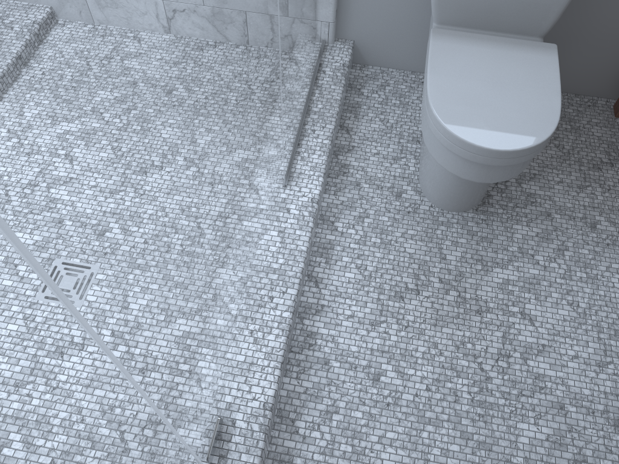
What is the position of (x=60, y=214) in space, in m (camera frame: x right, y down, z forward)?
(-1.01, -0.07, 2.16)

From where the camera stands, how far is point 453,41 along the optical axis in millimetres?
1517

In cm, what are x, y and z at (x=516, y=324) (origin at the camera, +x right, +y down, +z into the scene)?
(60, 27, 155)

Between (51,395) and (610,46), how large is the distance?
233 centimetres

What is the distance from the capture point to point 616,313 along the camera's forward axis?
157 centimetres

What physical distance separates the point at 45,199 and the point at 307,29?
1.43 m

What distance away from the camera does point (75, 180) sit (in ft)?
7.18

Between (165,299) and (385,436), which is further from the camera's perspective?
(165,299)

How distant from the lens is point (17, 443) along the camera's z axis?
191 cm

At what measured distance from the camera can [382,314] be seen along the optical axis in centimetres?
156

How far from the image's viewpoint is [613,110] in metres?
2.03

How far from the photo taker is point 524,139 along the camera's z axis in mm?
1318

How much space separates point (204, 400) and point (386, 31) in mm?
1455

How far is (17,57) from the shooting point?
250cm

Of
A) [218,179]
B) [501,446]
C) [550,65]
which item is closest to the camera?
[501,446]

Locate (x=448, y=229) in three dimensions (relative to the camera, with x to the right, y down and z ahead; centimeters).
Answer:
(45, -1, 172)

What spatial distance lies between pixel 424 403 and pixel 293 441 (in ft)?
1.17

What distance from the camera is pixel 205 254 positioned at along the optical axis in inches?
68.7

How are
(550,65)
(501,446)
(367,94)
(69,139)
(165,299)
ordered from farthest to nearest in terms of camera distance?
(69,139), (367,94), (165,299), (550,65), (501,446)

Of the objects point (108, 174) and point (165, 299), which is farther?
point (108, 174)

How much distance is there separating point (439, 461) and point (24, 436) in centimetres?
146

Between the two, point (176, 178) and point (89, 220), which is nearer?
point (176, 178)

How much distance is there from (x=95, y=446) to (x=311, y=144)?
3.99 ft
